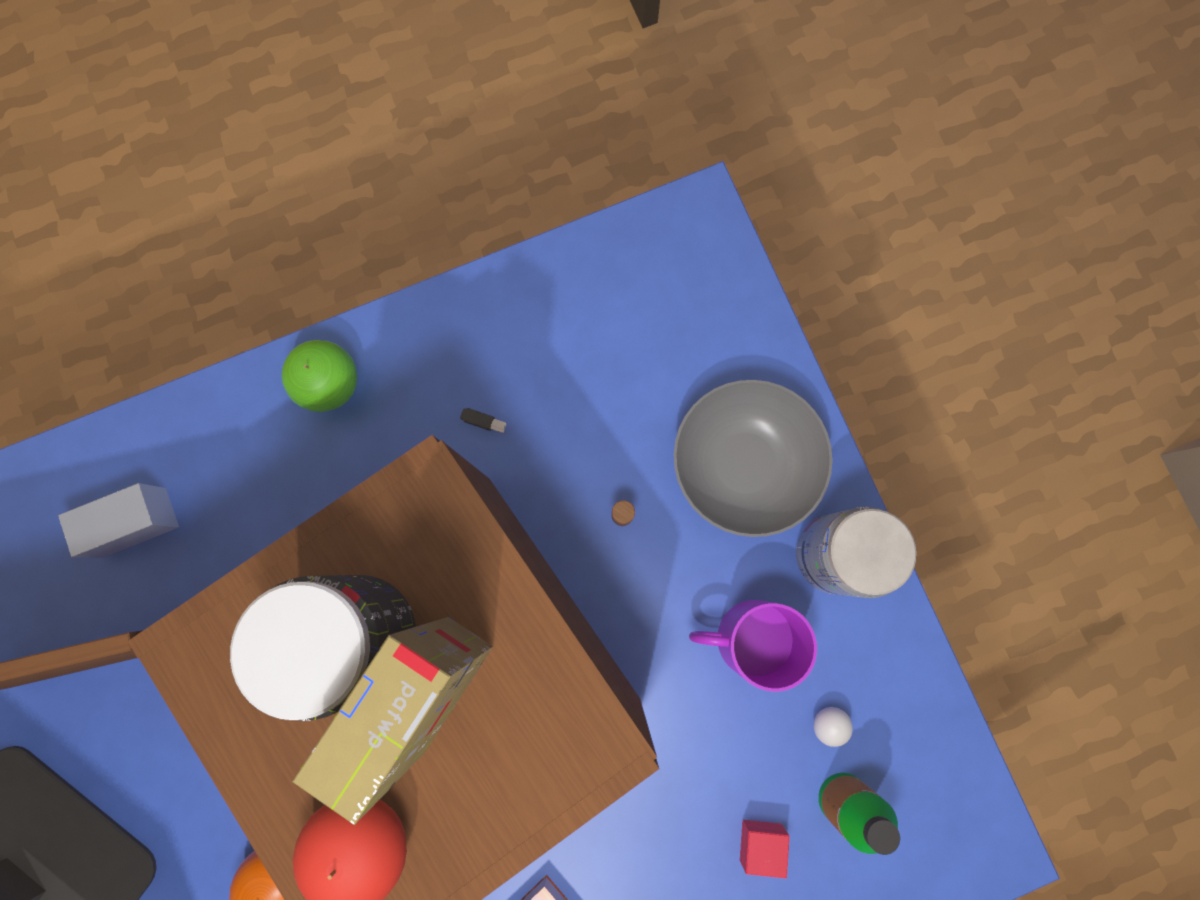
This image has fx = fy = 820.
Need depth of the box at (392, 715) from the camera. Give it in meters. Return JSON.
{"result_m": 0.450}

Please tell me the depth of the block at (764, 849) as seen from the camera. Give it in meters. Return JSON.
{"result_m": 0.834}

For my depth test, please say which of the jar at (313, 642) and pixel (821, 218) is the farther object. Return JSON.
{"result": "pixel (821, 218)"}

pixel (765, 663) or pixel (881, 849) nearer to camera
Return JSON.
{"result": "pixel (881, 849)"}

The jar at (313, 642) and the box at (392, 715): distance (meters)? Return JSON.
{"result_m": 0.085}

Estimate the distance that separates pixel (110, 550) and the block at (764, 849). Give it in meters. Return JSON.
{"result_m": 0.765}

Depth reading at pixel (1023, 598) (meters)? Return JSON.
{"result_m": 1.795}

